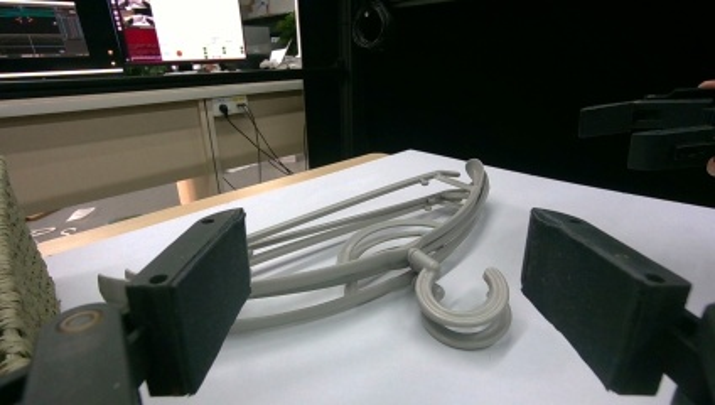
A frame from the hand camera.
Of the spot at pixel (363, 363) and the spot at pixel (248, 145), the one with the larger depth is the spot at pixel (248, 145).
As the crow flies, the spot at pixel (543, 286) to the spot at pixel (407, 350) is 177 millimetres.
The spot at pixel (543, 286) appears at a camera distance of 94 millimetres.
The distance from the spot at pixel (334, 169) to the spot at pixel (545, 252) is 617 millimetres.
The spot at pixel (407, 350) and the spot at pixel (511, 252) differ in depth, and the closer of them is the spot at pixel (407, 350).
